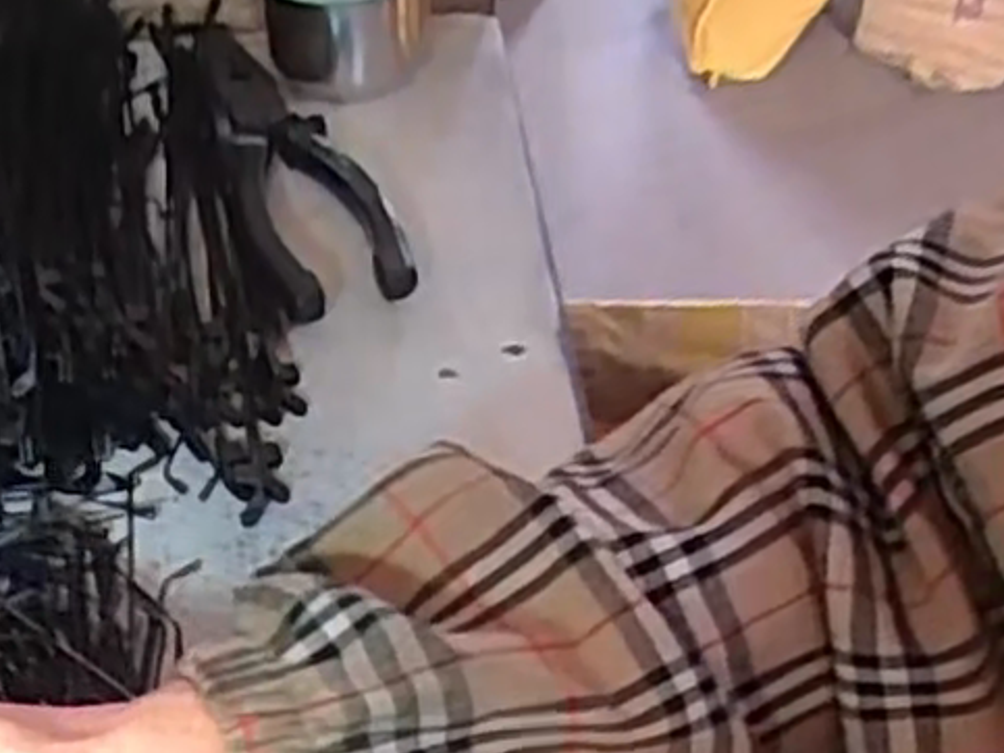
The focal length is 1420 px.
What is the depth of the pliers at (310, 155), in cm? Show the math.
Opposite edges: (228, 26), (385, 298)
Real span across the view ~ 11.6 cm
Apparent span = sqrt((385 - 228)**2 + (298 - 26)**2) = 314 px
Depth = focal length * real span / apparent span = 1420 * 11.6 / 314 = 52.5 cm
